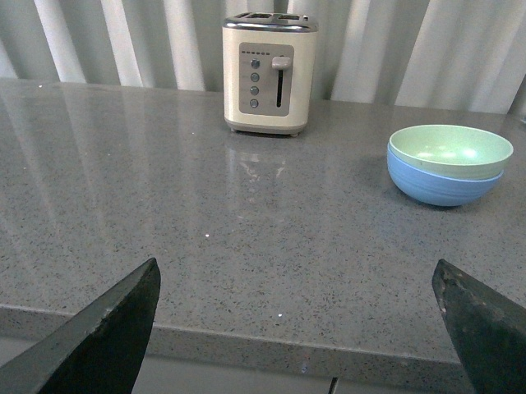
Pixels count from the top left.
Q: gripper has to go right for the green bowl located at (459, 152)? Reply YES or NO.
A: YES.
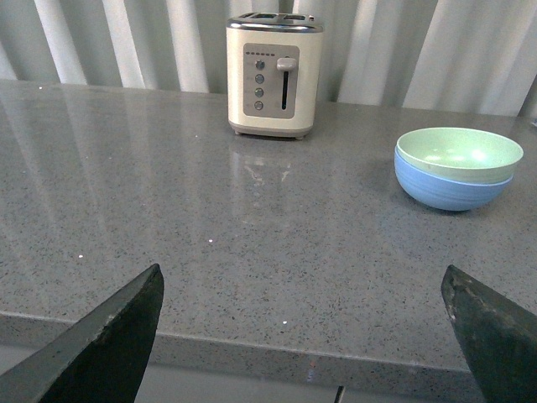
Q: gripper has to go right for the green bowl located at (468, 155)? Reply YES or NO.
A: YES.
